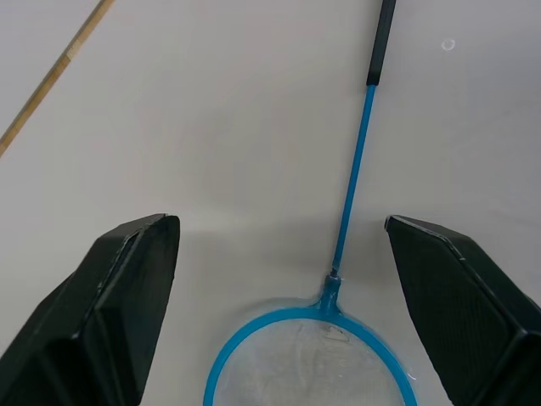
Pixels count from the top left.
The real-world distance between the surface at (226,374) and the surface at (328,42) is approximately 5 inches.
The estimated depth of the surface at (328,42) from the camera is 4 inches.
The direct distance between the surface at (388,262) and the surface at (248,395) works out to 3 inches.
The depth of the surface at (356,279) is 4 inches.
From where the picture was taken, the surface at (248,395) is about 5 inches away.
